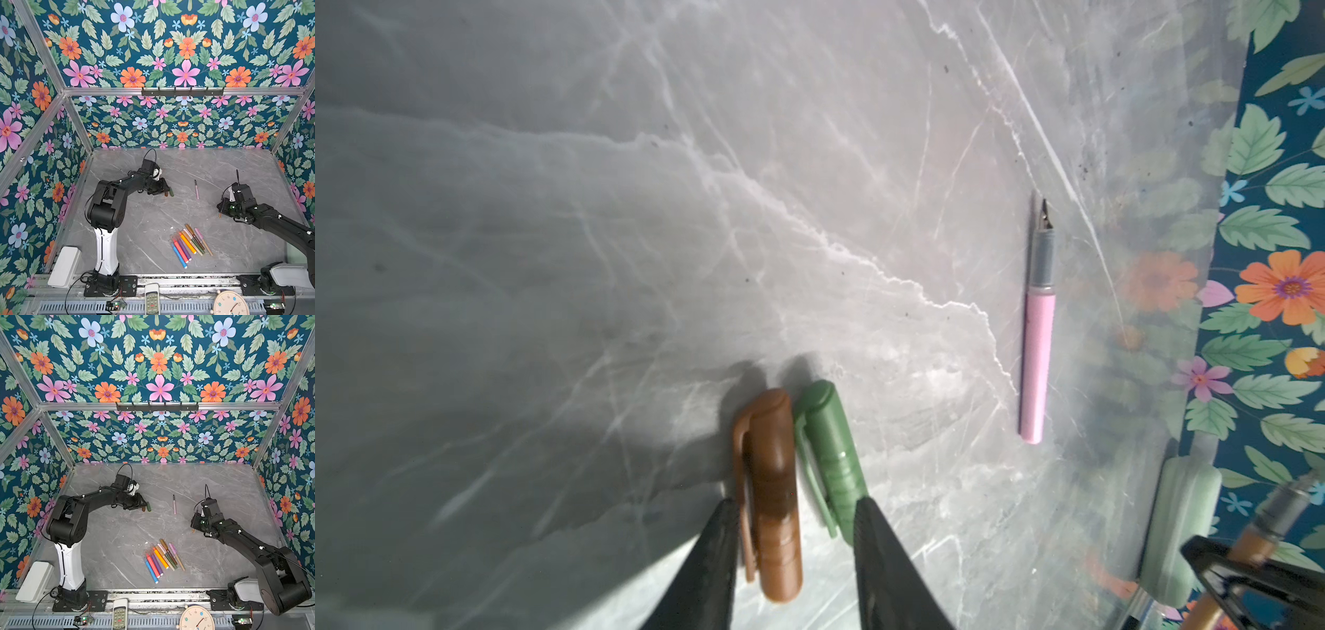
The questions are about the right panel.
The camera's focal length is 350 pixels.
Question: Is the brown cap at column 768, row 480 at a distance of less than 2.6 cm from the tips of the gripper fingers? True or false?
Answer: true

